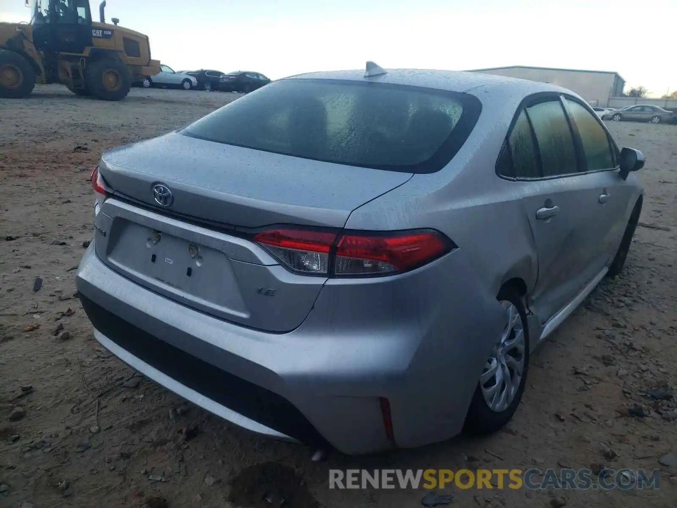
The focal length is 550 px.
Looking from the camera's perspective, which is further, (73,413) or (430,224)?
(73,413)

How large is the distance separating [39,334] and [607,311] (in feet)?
12.1

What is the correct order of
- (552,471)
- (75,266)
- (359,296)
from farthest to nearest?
(75,266) → (552,471) → (359,296)

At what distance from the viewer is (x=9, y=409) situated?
8.30 feet

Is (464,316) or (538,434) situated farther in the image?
(538,434)

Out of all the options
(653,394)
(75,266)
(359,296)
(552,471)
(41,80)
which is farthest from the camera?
(41,80)

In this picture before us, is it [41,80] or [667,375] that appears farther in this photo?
[41,80]

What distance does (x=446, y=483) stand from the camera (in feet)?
7.26

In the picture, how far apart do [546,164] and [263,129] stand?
4.64 ft

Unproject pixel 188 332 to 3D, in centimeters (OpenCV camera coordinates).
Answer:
(-52, 28, 194)

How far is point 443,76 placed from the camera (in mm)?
2828

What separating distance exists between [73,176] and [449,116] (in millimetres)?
6088

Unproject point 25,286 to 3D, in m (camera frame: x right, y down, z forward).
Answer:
(-2.12, 0.22, 3.75)

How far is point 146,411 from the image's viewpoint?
8.47 feet

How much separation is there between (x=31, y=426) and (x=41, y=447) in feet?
0.58

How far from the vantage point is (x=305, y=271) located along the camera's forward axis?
1761 millimetres

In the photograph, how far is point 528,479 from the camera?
2262 millimetres

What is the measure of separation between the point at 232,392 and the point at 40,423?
113 cm

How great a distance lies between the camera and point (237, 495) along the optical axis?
6.88 feet

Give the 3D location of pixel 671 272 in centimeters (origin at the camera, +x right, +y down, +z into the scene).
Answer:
(278, 15, 463)

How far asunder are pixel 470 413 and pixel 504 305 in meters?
0.47

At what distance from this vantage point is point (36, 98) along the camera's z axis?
16.8 m

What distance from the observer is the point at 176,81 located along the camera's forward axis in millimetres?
29484
